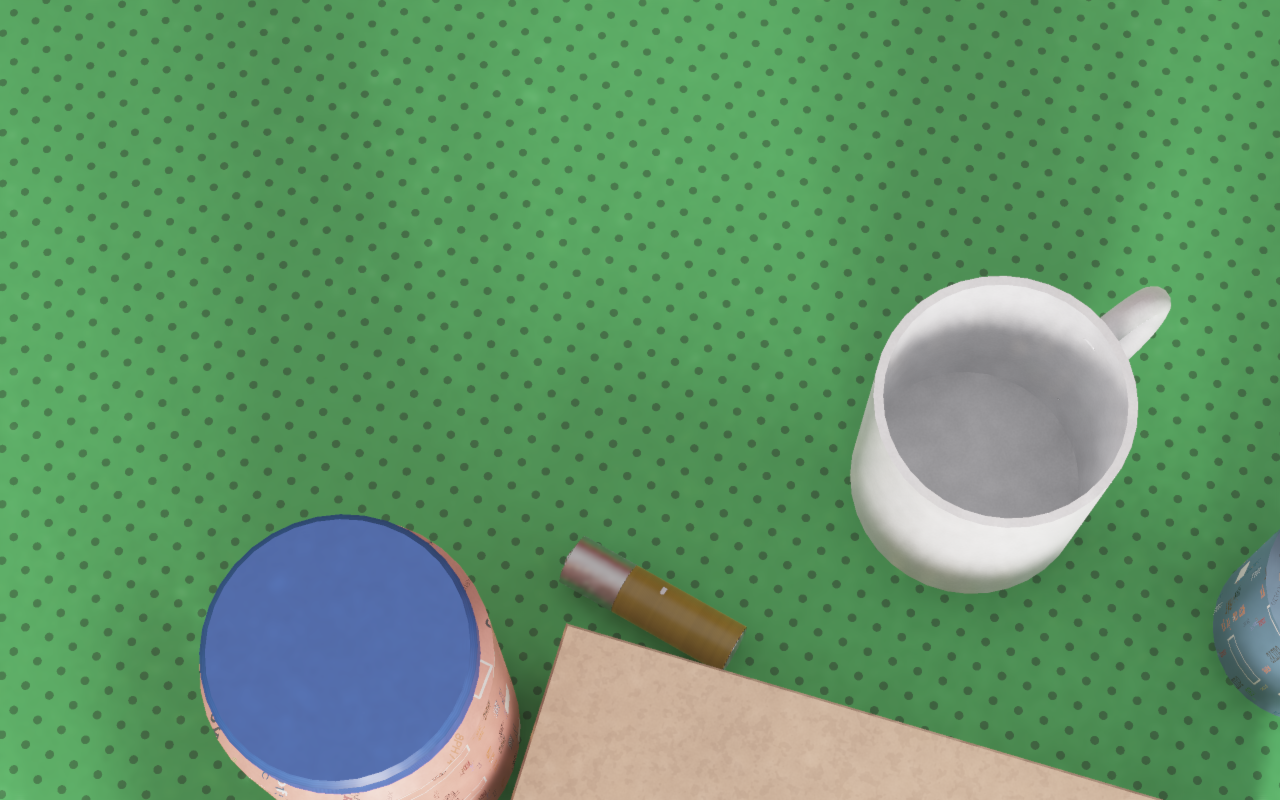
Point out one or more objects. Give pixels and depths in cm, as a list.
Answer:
- jar [357, 668]: 64.0 cm

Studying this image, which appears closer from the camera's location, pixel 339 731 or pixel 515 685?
pixel 339 731

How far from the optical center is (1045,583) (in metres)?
0.799

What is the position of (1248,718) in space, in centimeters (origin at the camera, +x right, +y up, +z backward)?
(20.9, -10.9, -78.5)

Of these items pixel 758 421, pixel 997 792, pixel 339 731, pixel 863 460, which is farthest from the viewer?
pixel 758 421

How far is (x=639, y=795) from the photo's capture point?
2.336ft

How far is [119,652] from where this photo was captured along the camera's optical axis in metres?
0.795

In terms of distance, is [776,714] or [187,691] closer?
[776,714]

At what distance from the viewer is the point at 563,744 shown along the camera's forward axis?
0.717 m

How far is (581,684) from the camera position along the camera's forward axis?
2.371 feet

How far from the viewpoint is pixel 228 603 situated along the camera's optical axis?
2.120ft

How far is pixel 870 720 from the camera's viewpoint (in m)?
0.718

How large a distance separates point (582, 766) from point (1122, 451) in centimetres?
19.6

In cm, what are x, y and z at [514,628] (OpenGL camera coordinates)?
(-4.4, -8.0, -79.7)

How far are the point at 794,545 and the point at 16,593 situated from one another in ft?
0.898

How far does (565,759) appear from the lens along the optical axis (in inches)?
28.18

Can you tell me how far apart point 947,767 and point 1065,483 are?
0.449 ft

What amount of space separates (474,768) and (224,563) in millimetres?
158
